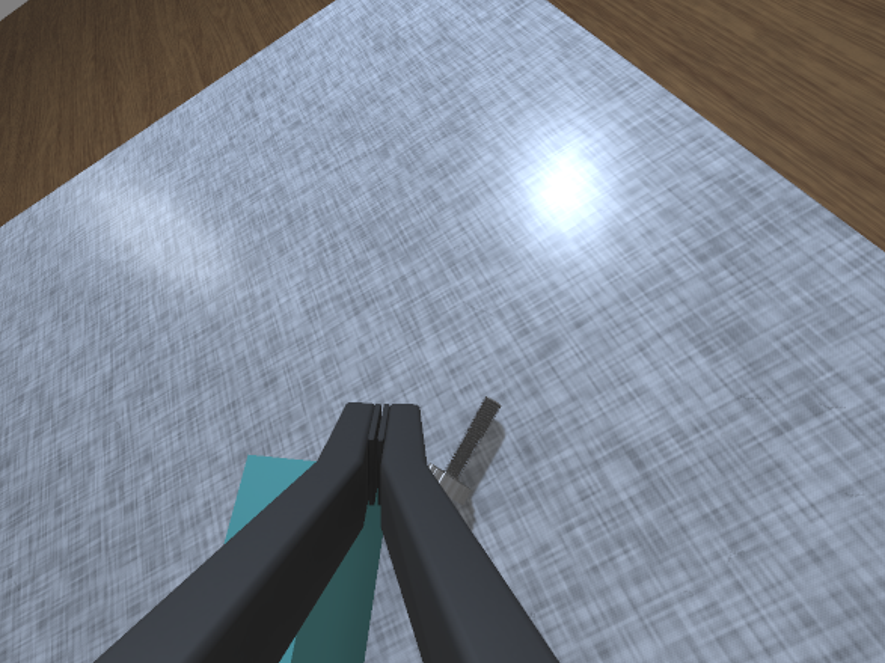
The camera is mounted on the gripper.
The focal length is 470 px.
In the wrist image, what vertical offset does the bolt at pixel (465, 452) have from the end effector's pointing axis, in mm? down 62
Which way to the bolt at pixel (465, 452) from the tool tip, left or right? right
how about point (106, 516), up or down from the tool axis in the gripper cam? down
